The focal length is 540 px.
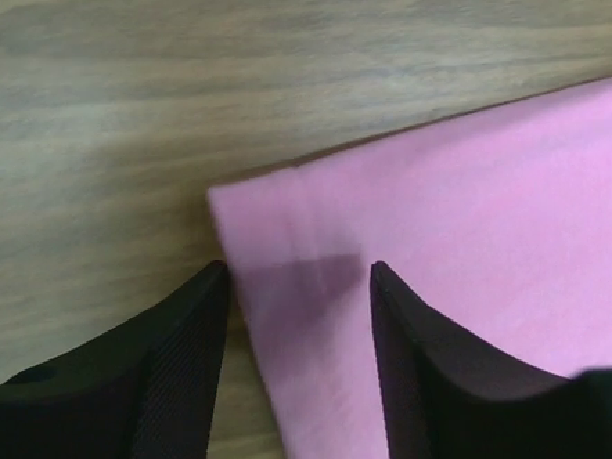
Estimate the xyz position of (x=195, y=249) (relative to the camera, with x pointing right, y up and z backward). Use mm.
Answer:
(-31, -5, -152)

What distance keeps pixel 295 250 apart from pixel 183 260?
32mm

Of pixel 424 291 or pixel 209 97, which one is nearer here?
pixel 209 97

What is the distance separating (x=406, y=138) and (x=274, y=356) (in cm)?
7.5

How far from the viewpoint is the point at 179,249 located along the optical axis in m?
0.15

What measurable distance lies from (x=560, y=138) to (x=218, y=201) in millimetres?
107

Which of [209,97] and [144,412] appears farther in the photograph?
[209,97]

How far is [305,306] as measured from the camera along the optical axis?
0.16m

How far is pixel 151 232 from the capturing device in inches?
5.86

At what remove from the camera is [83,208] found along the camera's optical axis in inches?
5.66

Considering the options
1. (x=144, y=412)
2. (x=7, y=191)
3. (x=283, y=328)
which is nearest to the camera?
(x=144, y=412)

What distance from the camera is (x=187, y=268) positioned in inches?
6.03

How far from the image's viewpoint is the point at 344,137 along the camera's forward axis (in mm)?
154

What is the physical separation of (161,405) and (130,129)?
78mm

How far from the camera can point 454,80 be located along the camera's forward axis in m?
0.16

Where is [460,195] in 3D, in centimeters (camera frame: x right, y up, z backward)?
(4.7, 1.0, -16.3)

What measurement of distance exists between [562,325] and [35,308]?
16.5 cm

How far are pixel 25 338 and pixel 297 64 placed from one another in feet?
0.34

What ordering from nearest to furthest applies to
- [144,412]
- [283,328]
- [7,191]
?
1. [144,412]
2. [7,191]
3. [283,328]

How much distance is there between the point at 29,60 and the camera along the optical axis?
133 millimetres

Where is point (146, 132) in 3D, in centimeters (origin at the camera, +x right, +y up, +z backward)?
(-4.2, 2.6, -14.3)

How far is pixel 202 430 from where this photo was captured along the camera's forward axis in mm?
121
